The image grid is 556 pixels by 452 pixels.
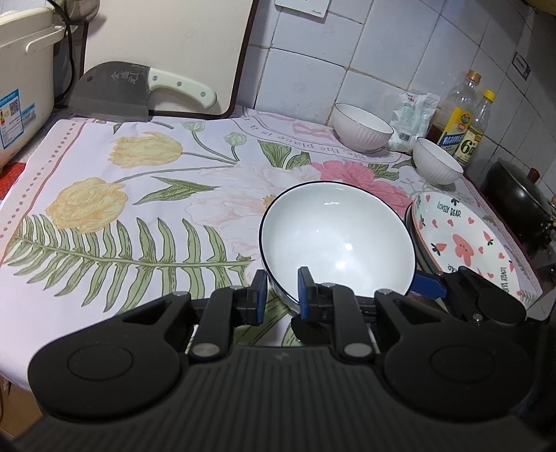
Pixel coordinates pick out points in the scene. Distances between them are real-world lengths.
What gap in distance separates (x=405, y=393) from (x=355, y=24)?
500 millimetres

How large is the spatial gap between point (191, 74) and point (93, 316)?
345mm

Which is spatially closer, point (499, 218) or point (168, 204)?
point (168, 204)

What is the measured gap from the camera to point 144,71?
0.30 metres

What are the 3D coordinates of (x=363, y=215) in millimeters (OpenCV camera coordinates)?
(70, 1, 211)

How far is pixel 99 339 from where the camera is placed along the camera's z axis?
0.05m

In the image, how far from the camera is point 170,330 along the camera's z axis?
6.9 cm

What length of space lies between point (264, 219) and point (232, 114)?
0.969 feet

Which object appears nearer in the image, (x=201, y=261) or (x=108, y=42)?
(x=201, y=261)

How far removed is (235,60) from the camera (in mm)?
338

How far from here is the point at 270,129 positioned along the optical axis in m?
0.41

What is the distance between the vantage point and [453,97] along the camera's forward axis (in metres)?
0.45

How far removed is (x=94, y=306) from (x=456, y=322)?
0.21 m

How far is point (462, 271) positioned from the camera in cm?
17.2

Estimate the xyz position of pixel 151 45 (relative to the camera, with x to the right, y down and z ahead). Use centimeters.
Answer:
(-19.2, -25.3, 29.1)

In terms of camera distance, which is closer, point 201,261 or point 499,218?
point 201,261

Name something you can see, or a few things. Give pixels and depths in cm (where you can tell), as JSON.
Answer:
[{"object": "dark pot", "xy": [521, 198]}, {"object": "cleaver", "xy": [139, 90], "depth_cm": 31.4}, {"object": "bear-print plate", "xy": [469, 240], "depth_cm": 29.9}, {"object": "white bag", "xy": [412, 120], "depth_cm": 46.0}]

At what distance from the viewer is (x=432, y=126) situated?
0.51m
